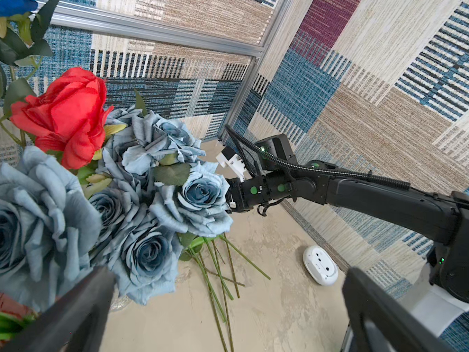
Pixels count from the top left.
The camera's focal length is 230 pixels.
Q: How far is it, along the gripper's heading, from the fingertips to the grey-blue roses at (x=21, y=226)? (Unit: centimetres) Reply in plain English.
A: 4.1 cm or so.
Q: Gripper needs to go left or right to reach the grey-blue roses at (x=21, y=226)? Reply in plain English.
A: That's left.
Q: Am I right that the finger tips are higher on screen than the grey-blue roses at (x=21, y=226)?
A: No.
